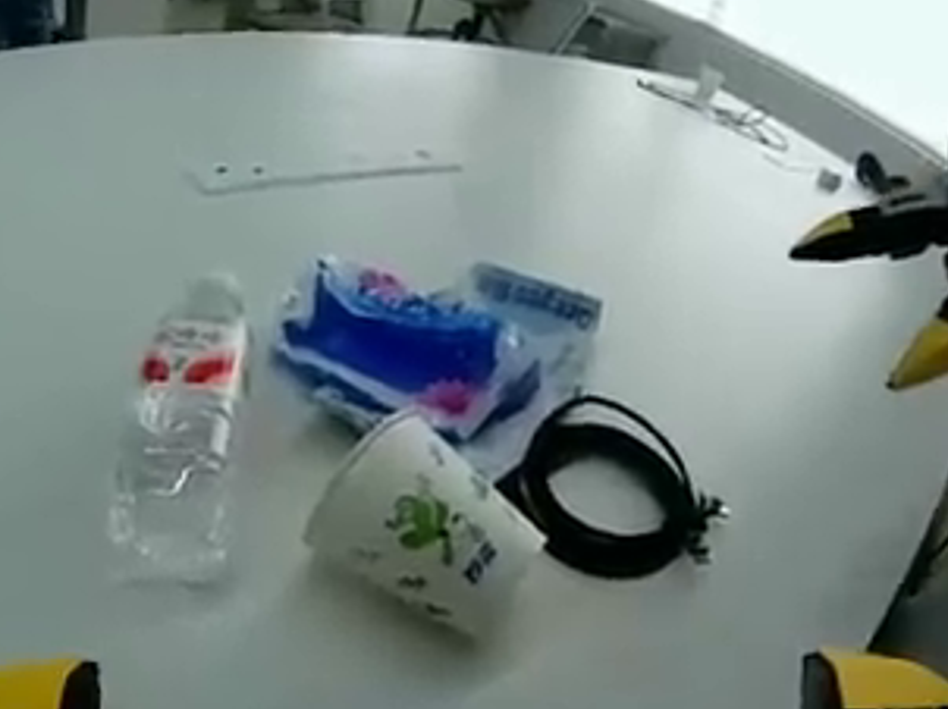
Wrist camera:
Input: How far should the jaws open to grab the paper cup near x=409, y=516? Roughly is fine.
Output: 3 inches
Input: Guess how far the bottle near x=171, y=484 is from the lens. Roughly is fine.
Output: 9 inches
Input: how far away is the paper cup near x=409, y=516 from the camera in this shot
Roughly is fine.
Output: 10 inches
